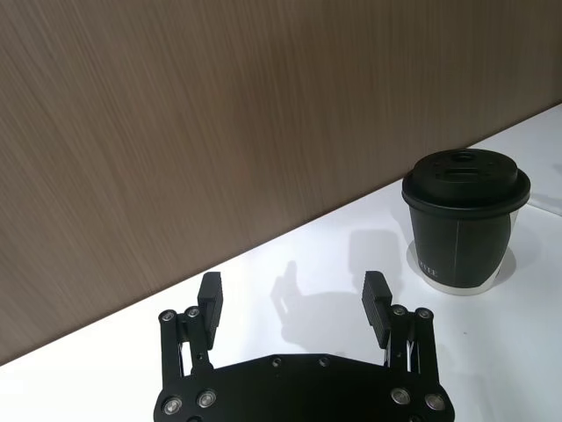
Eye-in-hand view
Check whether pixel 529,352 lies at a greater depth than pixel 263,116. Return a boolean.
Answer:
False
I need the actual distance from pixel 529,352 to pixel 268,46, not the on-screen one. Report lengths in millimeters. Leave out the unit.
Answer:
332
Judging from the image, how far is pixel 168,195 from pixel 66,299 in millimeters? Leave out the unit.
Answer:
147
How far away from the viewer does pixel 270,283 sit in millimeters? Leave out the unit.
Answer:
345
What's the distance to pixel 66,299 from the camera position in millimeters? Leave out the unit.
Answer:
347
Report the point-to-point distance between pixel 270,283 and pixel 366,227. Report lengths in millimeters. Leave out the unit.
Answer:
127
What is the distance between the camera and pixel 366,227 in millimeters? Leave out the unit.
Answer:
388
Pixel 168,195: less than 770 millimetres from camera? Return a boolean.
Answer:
True
